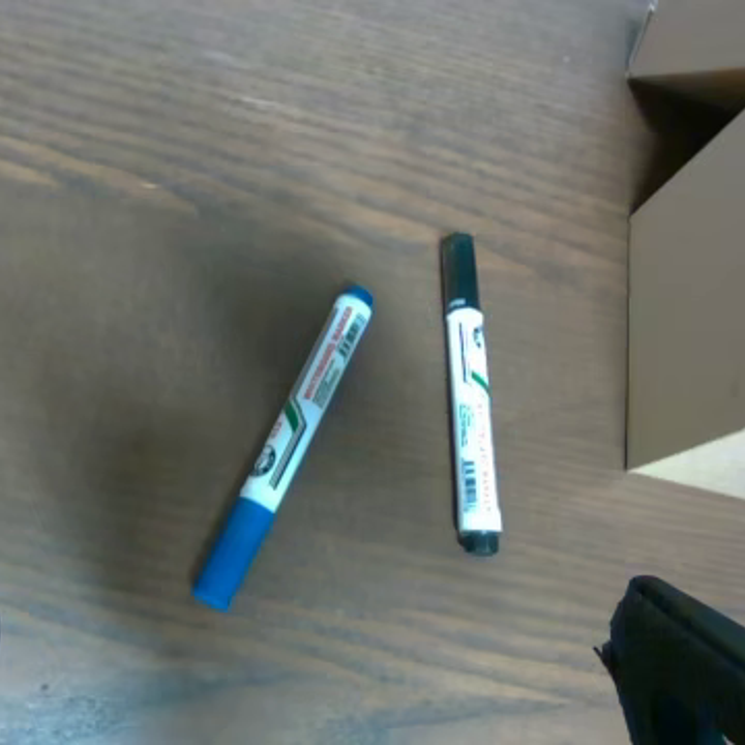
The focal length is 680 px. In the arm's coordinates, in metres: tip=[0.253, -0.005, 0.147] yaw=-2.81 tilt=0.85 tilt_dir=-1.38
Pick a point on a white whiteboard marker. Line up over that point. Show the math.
White whiteboard marker: pixel (301, 414)
Spot straight below the gripper: (221, 632)
Error right in the picture ~ 0.025 m
Error up in the picture ~ 0.079 m
Picture right, in the arm's axes = (cos(yaw), sin(yaw)) = (cos(-2.81), sin(-2.81)) = (-0.946, -0.326)
Picture up, in the arm's axes = (-sin(yaw), cos(yaw)) = (0.326, -0.946)
Move = error right * picture right + error up * picture up = 0.025 * (-0.946, -0.326) + 0.079 * (0.326, -0.946) = (0.002, -0.083) m
Target = tip + move = (0.253, -0.005) + (0.002, -0.083) = (0.255, -0.088) m
Distance to move = sqrt(0.002**2 + (-0.083)**2) = 0.083 m
Already lined up (within 0.02 m)? 0.083 >= 0.02, so no
